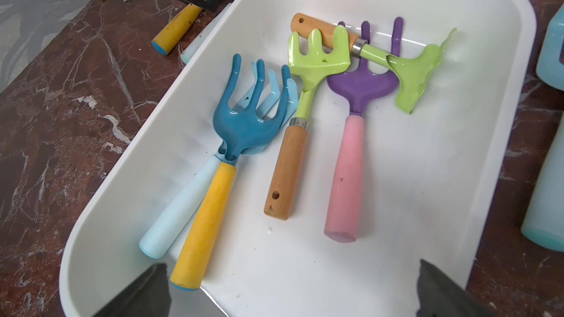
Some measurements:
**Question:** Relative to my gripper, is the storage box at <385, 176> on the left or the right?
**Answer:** Right, that's it.

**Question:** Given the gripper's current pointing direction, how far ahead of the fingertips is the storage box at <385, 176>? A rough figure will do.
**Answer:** About 12 cm, forward only.

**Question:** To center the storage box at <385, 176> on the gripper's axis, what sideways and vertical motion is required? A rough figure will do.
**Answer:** It's 8 cm right and 4 cm down in the gripper's frame.

